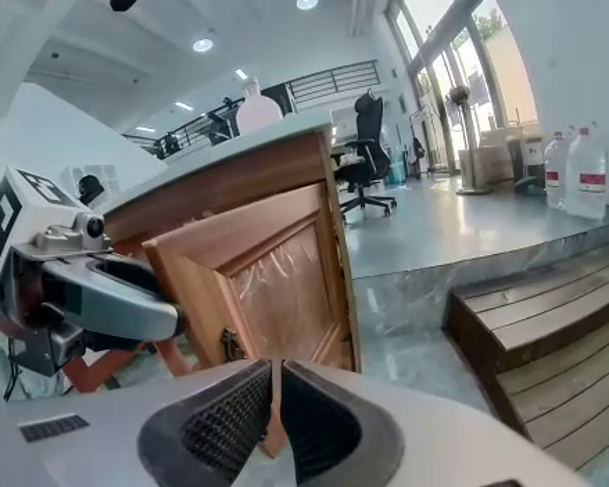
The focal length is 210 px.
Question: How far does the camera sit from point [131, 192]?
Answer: 35.5 cm.

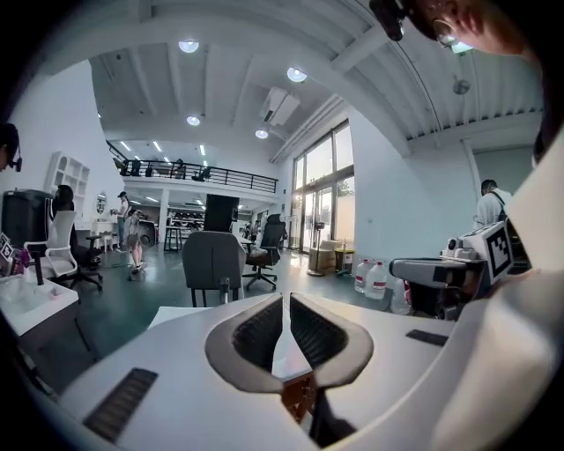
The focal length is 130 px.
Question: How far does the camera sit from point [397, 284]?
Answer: 137.0 cm.

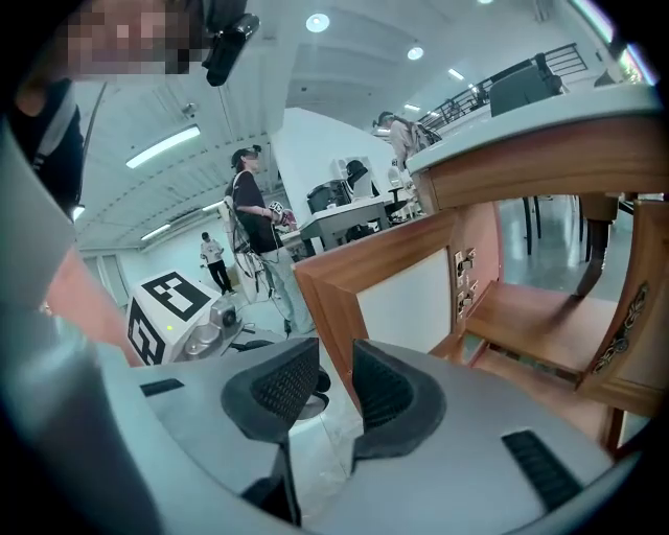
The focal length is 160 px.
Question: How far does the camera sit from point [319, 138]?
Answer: 329.6 cm.

